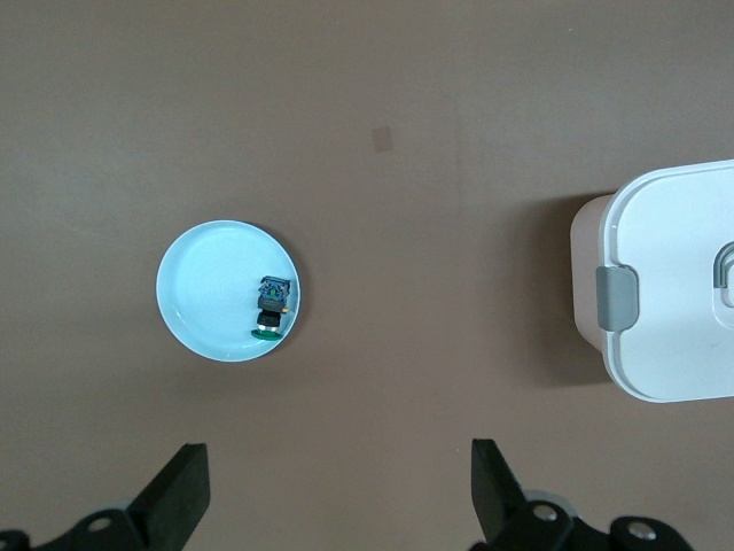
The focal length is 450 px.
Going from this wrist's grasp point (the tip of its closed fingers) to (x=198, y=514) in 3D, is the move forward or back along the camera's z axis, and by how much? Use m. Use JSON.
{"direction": "back", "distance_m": 0.025}

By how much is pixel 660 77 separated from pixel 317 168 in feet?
1.45

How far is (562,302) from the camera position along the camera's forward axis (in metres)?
0.59

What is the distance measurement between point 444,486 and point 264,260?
15.85 inches

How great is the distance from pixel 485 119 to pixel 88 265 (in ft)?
1.79

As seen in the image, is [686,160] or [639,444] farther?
[639,444]

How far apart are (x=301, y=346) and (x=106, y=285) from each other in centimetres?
27.0

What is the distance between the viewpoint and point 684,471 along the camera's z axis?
62.3 centimetres

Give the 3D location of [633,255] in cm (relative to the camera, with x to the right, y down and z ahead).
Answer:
(25.4, -2.4, 42.7)

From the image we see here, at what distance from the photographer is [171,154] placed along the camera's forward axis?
559mm

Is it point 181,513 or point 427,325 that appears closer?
point 181,513

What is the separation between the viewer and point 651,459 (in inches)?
24.45

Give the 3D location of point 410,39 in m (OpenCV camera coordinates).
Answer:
(0.048, -0.294, 0.540)

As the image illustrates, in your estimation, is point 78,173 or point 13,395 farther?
point 13,395

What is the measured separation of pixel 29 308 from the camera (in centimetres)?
58.9

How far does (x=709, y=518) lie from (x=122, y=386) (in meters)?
0.85

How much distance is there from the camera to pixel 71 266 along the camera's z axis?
58.1 centimetres

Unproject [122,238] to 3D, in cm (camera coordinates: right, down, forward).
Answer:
(-32.4, -5.5, 57.6)

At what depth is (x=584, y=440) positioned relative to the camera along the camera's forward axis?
617 millimetres

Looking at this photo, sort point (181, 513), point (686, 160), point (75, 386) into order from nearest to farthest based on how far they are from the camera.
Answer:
point (181, 513), point (686, 160), point (75, 386)

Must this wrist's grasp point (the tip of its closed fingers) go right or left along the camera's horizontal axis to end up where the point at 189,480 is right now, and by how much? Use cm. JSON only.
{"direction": "left", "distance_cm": 4.5}

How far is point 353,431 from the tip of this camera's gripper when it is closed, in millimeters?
474

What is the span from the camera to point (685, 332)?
438mm

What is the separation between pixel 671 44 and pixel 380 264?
0.45 m

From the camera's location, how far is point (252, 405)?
609 mm

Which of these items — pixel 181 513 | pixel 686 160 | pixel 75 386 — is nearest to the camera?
pixel 181 513

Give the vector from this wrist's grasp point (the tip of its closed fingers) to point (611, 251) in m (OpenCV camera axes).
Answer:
(0.245, -0.090, 0.265)
